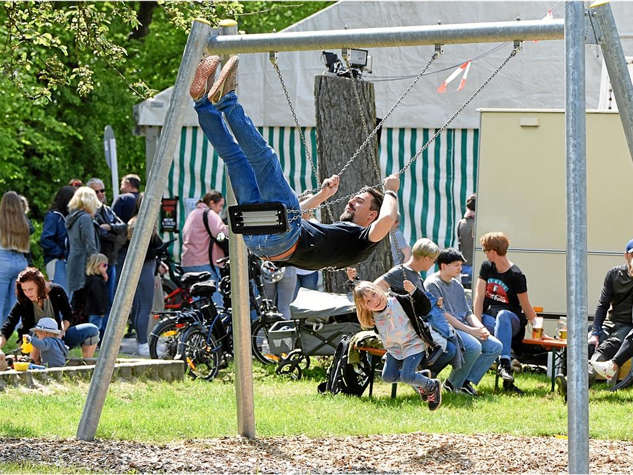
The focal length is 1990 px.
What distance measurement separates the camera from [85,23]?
16322 mm

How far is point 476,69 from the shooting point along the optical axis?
2644 centimetres

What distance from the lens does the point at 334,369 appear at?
17438 millimetres

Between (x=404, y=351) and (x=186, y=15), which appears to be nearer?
(x=404, y=351)

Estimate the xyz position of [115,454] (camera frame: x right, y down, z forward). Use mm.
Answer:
(-1186, 1276, 11723)

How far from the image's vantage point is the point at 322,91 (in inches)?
818

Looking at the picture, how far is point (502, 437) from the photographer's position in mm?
13653

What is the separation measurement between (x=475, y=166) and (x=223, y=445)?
46.7ft

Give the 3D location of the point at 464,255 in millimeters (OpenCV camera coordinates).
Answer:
(1792, 216, 24084)

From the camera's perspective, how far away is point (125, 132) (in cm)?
4605

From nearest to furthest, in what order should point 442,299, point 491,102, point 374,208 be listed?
point 374,208 < point 442,299 < point 491,102

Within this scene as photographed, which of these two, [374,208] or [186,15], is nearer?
[374,208]

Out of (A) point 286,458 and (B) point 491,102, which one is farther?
(B) point 491,102

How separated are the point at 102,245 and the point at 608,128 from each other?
545 centimetres

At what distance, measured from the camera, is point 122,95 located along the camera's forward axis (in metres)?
44.5

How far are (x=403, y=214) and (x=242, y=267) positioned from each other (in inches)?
524

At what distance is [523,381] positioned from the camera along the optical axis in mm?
18772

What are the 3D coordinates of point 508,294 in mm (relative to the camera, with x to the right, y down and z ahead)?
(1772, 528, 18381)

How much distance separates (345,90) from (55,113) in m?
24.3

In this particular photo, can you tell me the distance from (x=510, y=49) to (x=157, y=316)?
24.2 ft

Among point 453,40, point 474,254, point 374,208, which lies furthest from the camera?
point 474,254

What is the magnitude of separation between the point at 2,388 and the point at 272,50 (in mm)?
5541

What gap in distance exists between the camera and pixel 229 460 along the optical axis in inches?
467
